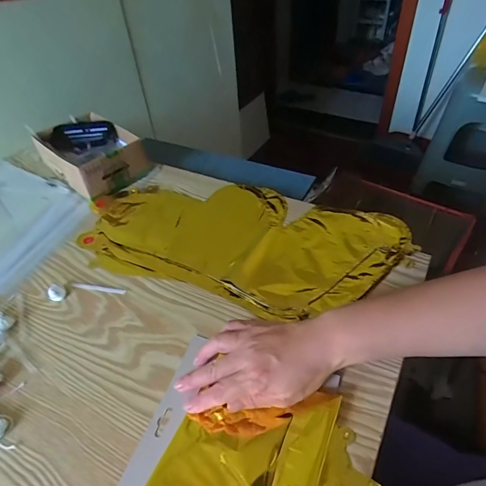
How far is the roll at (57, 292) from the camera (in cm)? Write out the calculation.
Edges: (46, 292), (67, 292)
Actual span ≈ 2.7 cm
Apparent span = 67 - 46 = 21 px
Focal length ≈ 360 px
Depth = focal length · actual span / apparent span = 360 · 2.7 / 21 = 46.3 cm
